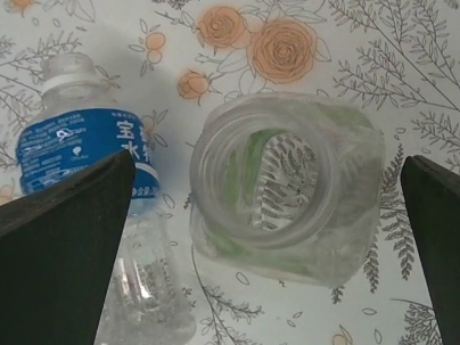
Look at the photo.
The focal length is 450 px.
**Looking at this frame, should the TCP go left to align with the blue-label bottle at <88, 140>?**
Yes

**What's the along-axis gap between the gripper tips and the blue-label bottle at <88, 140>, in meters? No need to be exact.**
Roughly 0.04 meters ahead of the tips.

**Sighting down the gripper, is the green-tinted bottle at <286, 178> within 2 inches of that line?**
No

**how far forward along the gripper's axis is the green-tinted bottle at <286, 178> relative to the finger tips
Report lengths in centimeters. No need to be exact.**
I'd say 5 centimeters.

